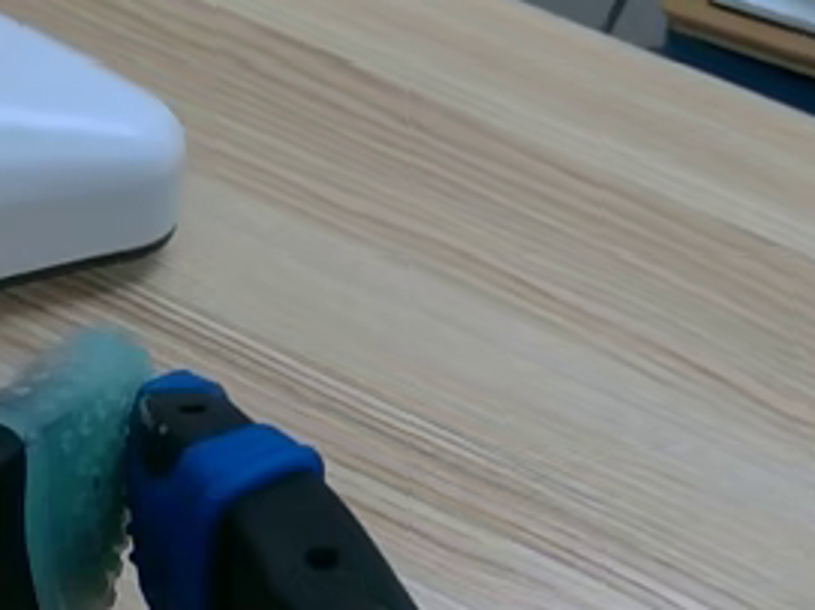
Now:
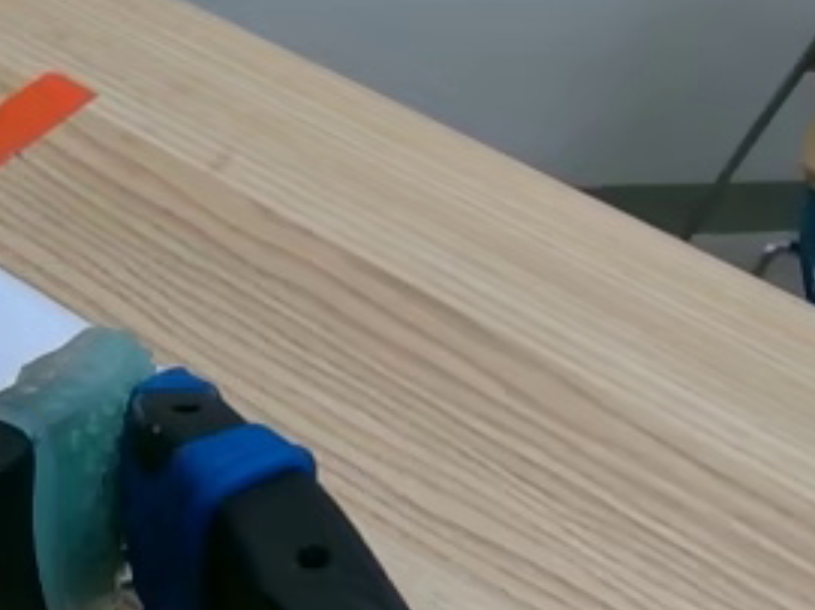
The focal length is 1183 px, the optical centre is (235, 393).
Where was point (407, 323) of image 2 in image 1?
[317, 74]
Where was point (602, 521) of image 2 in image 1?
[485, 206]
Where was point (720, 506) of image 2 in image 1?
[577, 192]
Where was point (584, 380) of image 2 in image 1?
[465, 109]
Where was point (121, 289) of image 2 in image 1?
hidden
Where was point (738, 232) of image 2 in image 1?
hidden
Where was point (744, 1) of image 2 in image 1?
out of view
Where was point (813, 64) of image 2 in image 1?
out of view
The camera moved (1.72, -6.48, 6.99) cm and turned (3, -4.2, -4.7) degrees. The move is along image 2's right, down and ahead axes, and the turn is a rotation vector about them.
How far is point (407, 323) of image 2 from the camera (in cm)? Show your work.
Same point in image 1: (317, 74)
Lens distortion: small
Corrected for the turn = (317, 74) rotated by (-3, 4.2, 4.7) degrees = (426, 148)
Disparity in y = 148 - 323 = -175 px
Pixels from centre = 148 - 393 = -245 px
Depth = (focal length * move down - pixels from centre * move ahead) / disparity = (1183 * (-6.48) - (-245) * 6.99) / (-175) = (-7665.84 - (-1712.55)) / (-175) = -5953.29 / (-175) = 34.0 cm
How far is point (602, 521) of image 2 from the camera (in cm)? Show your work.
Same point in image 1: (485, 206)
Lens distortion: small
Corrected for the turn = (485, 206) rotated by (-3, 4.2, 4.7) degrees = (587, 291)
Disparity in y = 291 - 521 = -230 px
Pixels from centre = 291 - 393 = -102 px
Depth = (focal length * move down - pixels from centre * move ahead) / disparity = (1183 * (-6.48) - (-102) * 6.99) / (-230) = (-7665.84 - (-712.98)) / (-230) = -6952.86 / (-230) = 30.2 cm
